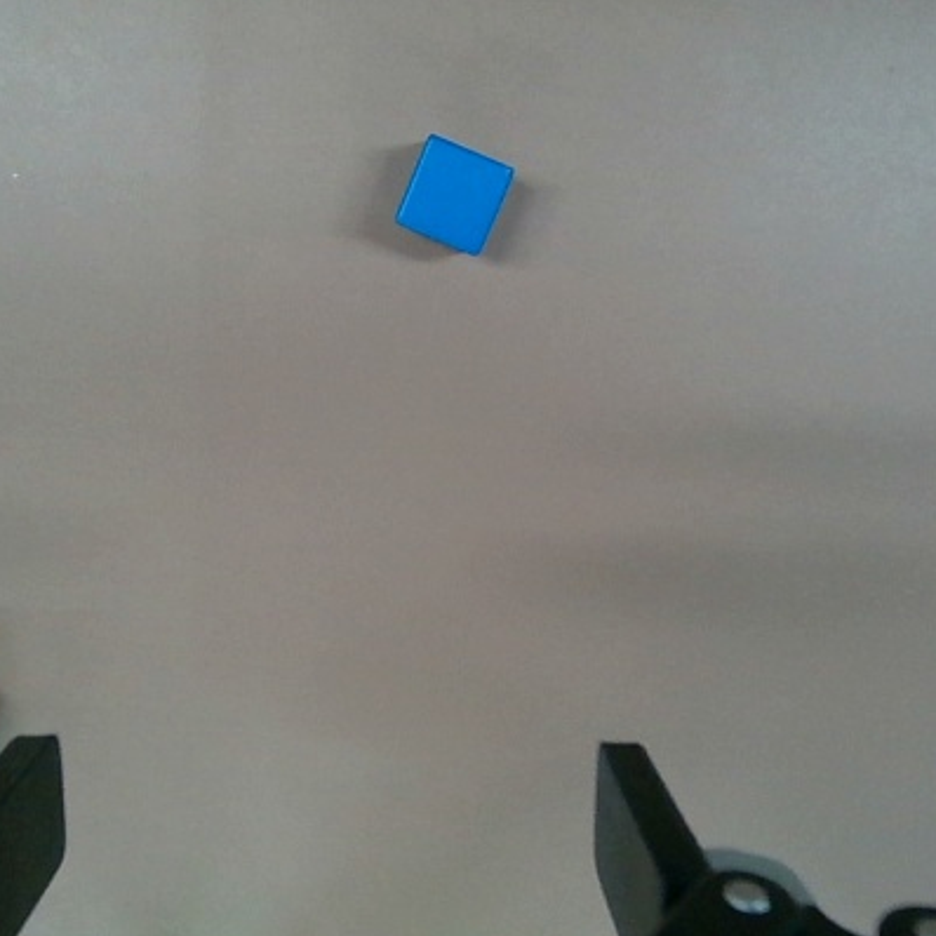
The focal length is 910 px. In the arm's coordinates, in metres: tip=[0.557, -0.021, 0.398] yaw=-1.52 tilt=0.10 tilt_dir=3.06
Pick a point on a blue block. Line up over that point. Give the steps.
Blue block: at (457, 194)
Going straight down, the gripper lands at: (382, 390)
Error right in the image ≈ 0.043 m
Error up in the image ≈ 0.114 m
Image right, in the arm's axes = (cos(yaw), sin(yaw)) = (cos(-1.52), sin(-1.52)) = (0.051, -0.999)
Image up, in the arm's axes = (-sin(yaw), cos(yaw)) = (0.999, 0.051)
Move = error right * image right + error up * image up = 0.043 * (0.051, -0.999) + 0.114 * (0.999, 0.051) = (0.116, -0.037) m
Target = tip + move = (0.557, -0.021) + (0.116, -0.037) = (0.673, -0.058) m
Distance to move = sqrt(0.116^2 + (-0.037)^2) = 0.122 m
Lined up before the move (within 0.02 m)? 0.122 >= 0.02, so no
